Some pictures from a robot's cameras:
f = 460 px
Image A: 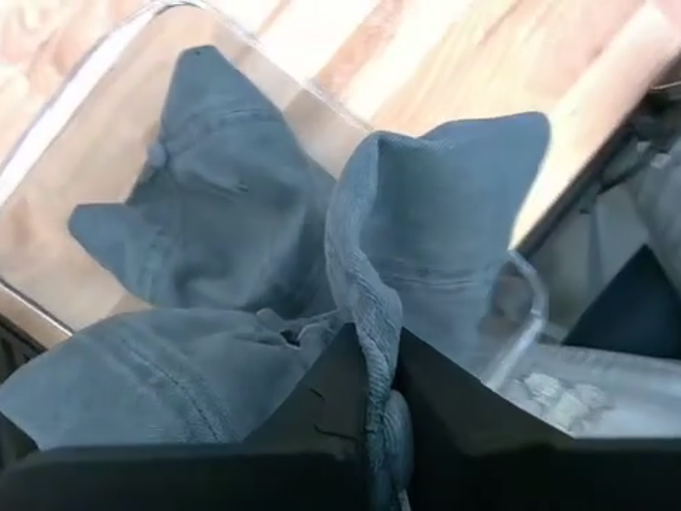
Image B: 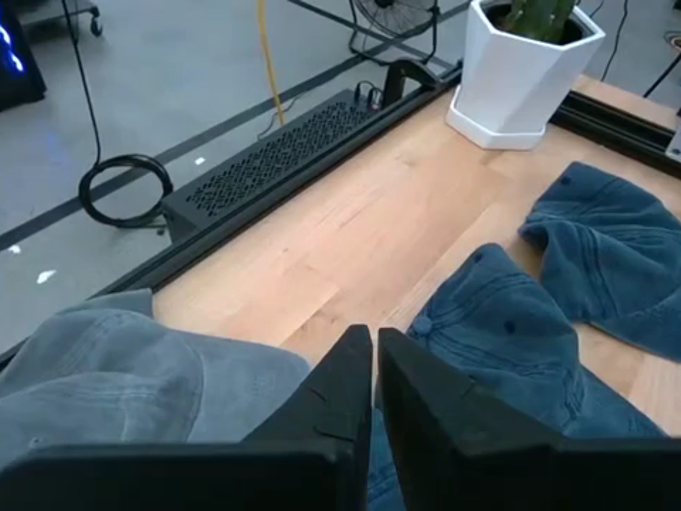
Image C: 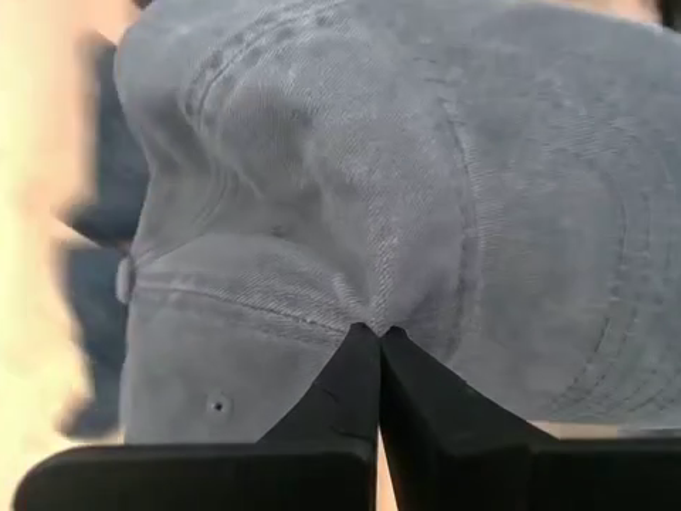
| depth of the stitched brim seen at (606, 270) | 15 centimetres. |
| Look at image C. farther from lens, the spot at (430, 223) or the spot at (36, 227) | The spot at (36, 227). |
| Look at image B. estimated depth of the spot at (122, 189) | 173 centimetres. |
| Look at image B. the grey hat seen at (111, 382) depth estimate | 27 centimetres. |
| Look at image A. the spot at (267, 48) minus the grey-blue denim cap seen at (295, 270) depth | 6 centimetres. |
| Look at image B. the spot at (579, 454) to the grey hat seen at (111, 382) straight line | 29 centimetres. |
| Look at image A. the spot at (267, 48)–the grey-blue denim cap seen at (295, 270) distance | 16 centimetres. |
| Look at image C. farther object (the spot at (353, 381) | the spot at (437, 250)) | The spot at (437, 250). |
